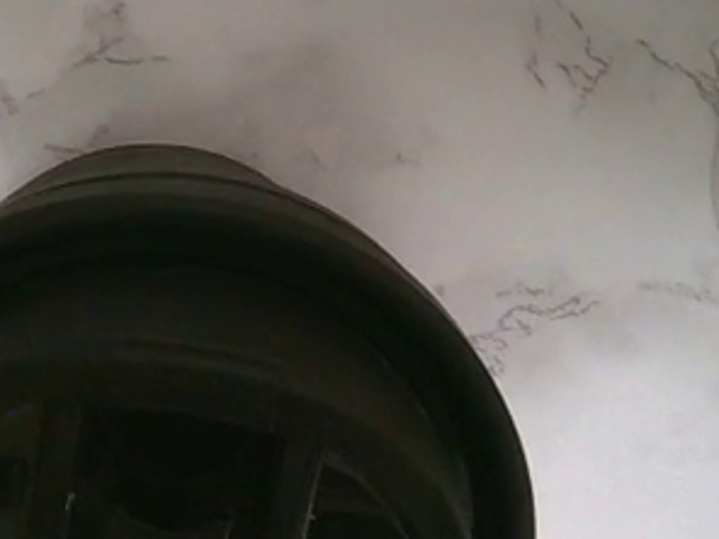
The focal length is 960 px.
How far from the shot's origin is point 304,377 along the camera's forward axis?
9.0cm

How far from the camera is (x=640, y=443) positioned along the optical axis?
23.2 centimetres

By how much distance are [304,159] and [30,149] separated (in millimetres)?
56

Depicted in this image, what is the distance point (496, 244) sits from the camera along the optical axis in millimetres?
214

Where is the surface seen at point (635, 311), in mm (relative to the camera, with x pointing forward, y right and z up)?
(224, 60, -10)

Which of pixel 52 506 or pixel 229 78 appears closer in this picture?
pixel 52 506

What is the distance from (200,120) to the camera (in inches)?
7.65

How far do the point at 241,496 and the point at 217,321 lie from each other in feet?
0.06

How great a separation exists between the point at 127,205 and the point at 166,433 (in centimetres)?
2.5

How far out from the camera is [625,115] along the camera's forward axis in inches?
8.46

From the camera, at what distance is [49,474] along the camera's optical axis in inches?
3.53

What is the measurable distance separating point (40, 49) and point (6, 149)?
0.02 meters

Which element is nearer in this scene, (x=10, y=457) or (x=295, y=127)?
(x=10, y=457)

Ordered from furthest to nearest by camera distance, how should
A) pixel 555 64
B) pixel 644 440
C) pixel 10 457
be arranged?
pixel 644 440 > pixel 555 64 > pixel 10 457

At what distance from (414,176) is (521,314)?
40 millimetres

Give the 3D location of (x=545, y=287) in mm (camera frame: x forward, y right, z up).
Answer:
(219, 40, -4)

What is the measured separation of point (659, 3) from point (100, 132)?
4.63 inches

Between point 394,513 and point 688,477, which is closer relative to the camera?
point 394,513

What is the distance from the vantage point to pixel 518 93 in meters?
0.21

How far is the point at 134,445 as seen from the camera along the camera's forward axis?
9.0 centimetres

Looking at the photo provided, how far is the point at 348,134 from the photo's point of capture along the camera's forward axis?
0.663 feet

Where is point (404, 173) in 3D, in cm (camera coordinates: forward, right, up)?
(20.6, 0.9, 2.0)

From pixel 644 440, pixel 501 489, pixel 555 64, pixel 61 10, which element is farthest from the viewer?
pixel 644 440
